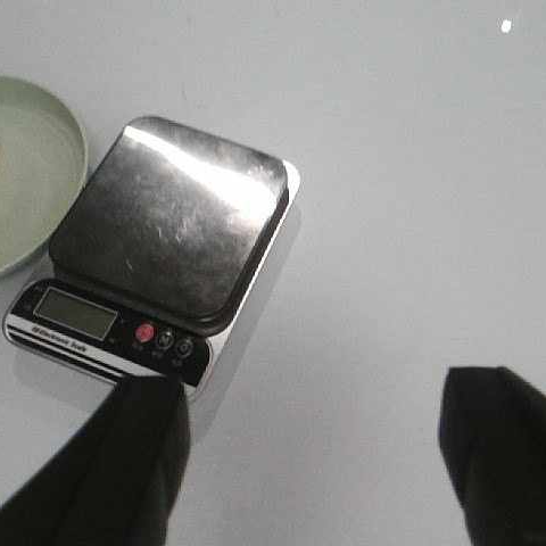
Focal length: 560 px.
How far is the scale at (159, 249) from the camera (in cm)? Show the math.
Actual size ≈ 19.6 cm
Opposite edges: (93, 375), (208, 134)
Size in pixels = sqrt((208 - 93)^2 + (375 - 134)^2) = 267 px
Depth = focal length * actual size / size in pixels = 560 * 19.6 / 267 = 41.1 cm
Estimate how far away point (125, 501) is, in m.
0.078
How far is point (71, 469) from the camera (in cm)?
8.4
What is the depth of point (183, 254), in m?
0.391
